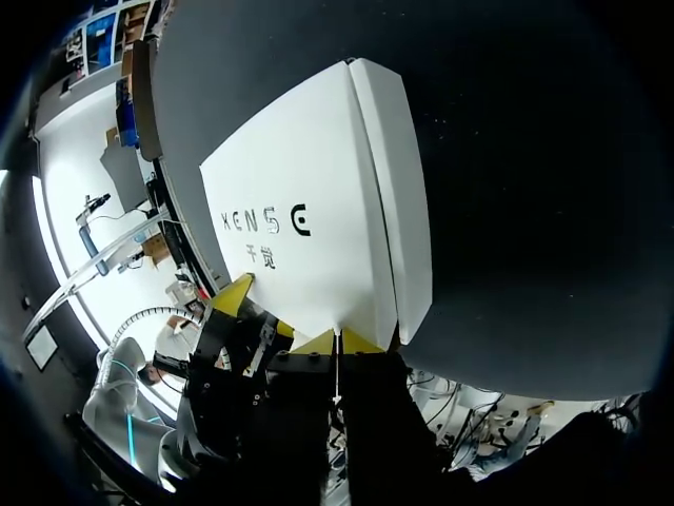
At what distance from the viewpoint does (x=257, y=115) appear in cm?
8.9

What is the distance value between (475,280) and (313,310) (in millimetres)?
94

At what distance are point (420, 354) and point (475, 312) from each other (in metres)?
0.073

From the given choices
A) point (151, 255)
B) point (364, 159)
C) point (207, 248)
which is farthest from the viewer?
point (151, 255)

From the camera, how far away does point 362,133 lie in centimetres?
6.6

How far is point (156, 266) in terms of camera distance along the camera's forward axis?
5.519 feet

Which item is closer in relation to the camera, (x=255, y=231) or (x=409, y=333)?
(x=409, y=333)

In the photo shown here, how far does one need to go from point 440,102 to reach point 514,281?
98 millimetres

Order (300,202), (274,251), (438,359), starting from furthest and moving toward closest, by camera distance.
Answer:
1. (438,359)
2. (274,251)
3. (300,202)

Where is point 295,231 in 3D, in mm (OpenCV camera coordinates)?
(-21, -10, 102)

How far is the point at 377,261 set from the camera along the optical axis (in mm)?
84

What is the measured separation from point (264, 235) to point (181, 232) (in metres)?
1.280

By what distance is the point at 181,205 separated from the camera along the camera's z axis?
0.503m

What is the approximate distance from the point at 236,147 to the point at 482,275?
0.159 m

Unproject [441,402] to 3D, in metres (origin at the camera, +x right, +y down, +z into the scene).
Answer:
(0.546, 0.794, 0.900)

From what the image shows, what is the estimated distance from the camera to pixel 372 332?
98mm

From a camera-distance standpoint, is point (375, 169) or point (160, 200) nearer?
point (375, 169)

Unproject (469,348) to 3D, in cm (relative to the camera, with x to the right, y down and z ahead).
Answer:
(9.4, 6.9, 13.1)

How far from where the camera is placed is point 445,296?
0.127 meters

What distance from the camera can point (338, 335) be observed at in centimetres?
11.6

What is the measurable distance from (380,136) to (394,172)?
14 mm

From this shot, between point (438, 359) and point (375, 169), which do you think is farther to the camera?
point (438, 359)

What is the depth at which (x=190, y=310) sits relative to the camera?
97.98 inches
